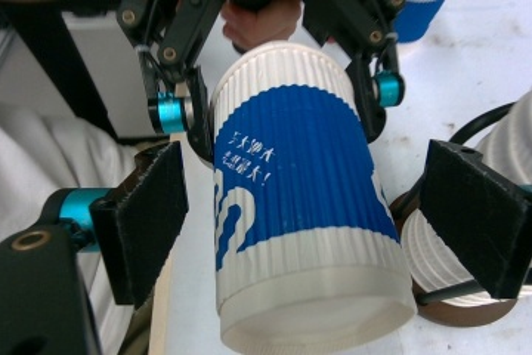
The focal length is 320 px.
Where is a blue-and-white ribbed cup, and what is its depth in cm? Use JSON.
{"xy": [315, 296], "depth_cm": 7.3}
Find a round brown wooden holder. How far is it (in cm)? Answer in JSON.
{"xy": [451, 315], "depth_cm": 22.1}
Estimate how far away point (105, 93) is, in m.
1.141
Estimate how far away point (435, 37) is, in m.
0.368
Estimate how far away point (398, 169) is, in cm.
28.8
